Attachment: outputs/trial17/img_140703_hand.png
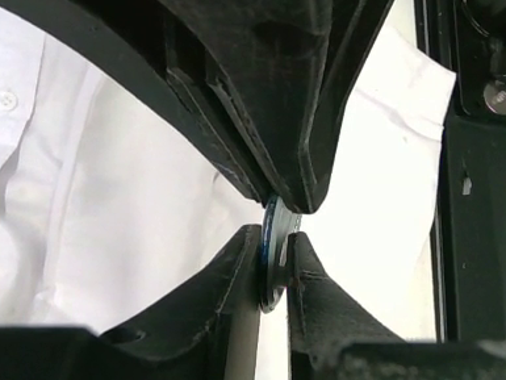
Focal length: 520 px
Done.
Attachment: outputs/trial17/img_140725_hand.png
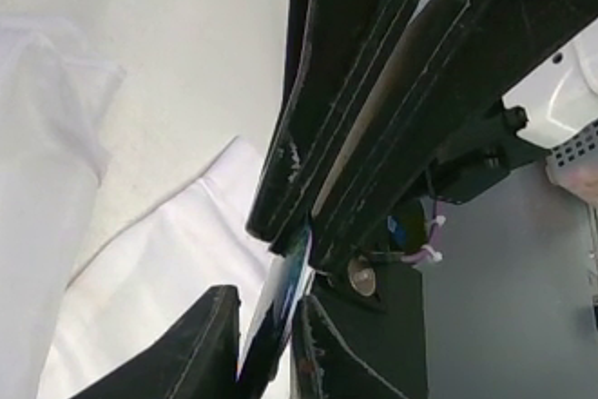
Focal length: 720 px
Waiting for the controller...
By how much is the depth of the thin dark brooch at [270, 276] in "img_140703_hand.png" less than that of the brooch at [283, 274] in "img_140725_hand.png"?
0.032 meters
